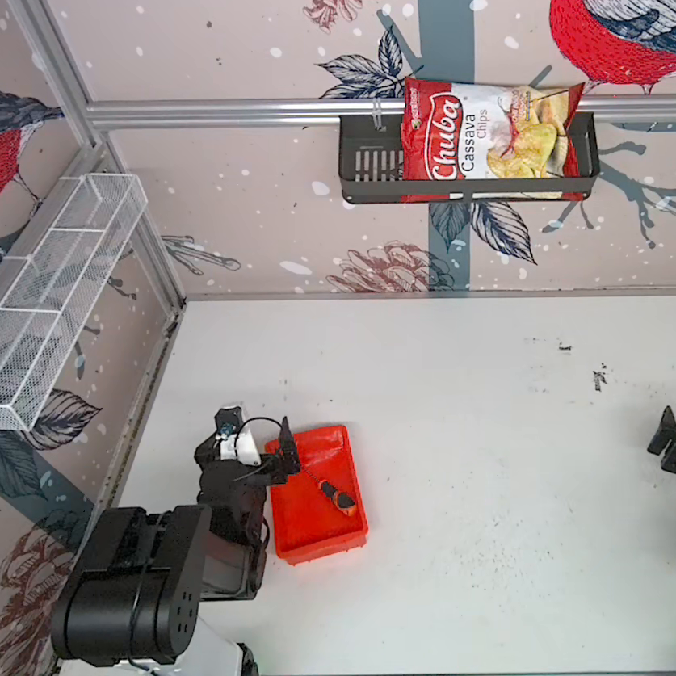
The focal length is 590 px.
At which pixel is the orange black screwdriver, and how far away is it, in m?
(344, 502), 0.905 m
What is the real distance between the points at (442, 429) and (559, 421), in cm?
20.6
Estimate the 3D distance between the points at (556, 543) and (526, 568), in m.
0.063
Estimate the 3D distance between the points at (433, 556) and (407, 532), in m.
0.055
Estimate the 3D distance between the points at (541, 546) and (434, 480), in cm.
19.5
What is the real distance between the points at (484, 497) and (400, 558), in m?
0.164
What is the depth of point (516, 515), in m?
0.928
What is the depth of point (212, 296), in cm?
127.1
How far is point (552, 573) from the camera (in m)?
0.872
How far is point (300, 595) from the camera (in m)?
0.859
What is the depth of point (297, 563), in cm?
87.7
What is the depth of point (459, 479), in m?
0.963
